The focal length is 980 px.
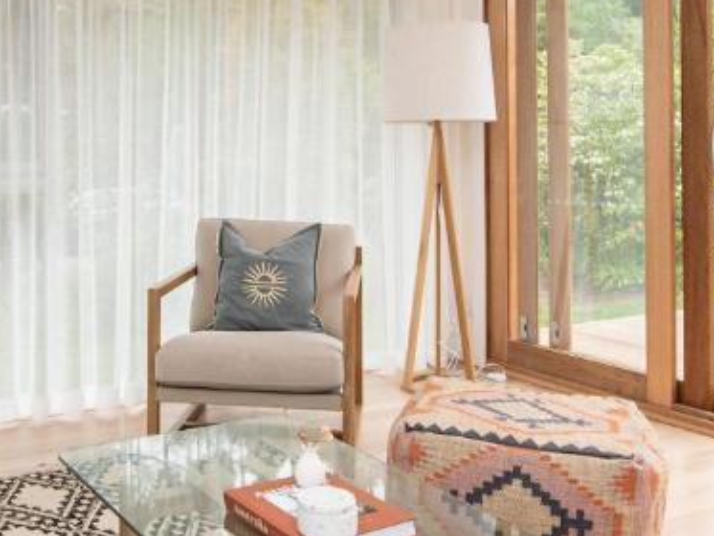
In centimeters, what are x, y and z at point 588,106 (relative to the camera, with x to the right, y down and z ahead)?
(104, -75, 455)

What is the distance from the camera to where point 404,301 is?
5.03 metres

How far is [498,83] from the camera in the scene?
4.88 meters

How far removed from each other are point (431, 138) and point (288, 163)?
0.71 meters

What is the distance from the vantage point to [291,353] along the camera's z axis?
3498 millimetres

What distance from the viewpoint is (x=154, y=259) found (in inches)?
167

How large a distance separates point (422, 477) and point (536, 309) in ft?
7.32

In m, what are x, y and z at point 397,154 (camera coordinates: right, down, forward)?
(0.19, -0.58, 4.90)

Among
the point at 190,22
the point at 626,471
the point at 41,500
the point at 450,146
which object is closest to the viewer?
the point at 626,471

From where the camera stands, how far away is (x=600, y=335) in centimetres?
463

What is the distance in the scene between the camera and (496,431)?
2.84m

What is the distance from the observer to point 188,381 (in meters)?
3.49

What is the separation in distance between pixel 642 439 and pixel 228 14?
2.58 meters

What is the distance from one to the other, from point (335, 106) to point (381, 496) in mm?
2759

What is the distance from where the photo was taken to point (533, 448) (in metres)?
2.78

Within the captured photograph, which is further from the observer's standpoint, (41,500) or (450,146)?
(450,146)

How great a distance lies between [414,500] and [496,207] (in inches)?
116

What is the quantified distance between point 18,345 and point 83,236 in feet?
1.69

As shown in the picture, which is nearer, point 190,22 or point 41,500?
point 41,500

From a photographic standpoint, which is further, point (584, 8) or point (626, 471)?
point (584, 8)

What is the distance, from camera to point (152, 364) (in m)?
3.55

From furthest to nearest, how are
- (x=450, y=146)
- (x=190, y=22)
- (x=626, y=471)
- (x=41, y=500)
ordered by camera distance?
(x=450, y=146) > (x=190, y=22) > (x=41, y=500) > (x=626, y=471)

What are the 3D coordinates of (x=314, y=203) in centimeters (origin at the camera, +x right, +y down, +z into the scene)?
(-21, -31, 465)
